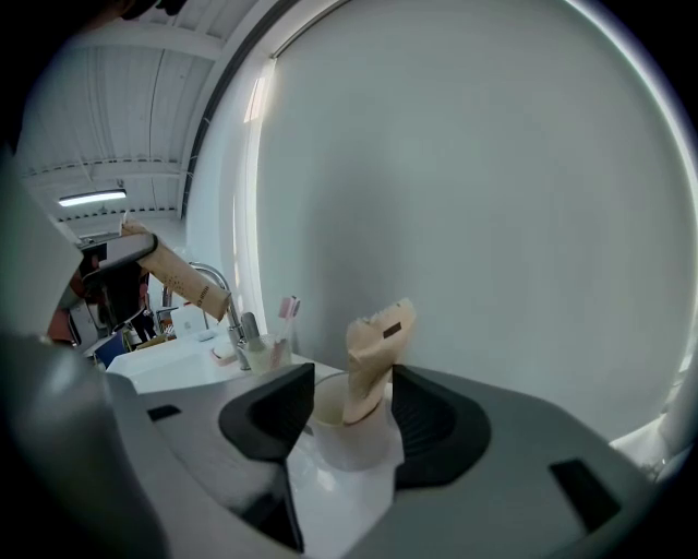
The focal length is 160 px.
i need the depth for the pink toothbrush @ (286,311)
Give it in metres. 0.239 metres or so.
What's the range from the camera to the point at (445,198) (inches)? Maybe 10.7 inches.
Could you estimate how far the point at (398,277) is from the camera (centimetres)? I'd estimate 34.3 centimetres.
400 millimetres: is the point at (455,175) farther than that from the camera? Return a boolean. False
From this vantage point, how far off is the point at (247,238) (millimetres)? 596 millimetres.
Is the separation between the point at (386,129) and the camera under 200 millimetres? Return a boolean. False
